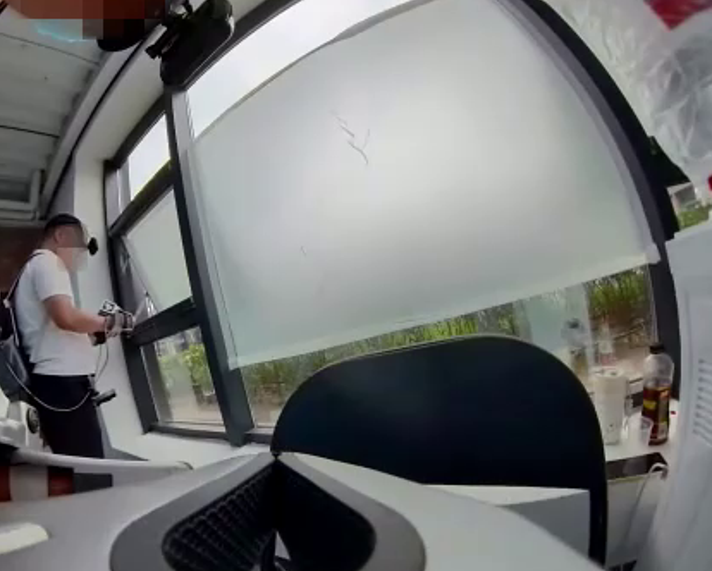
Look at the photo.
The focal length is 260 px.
| lens-to-backrest at 458,403 distance | 29 cm |
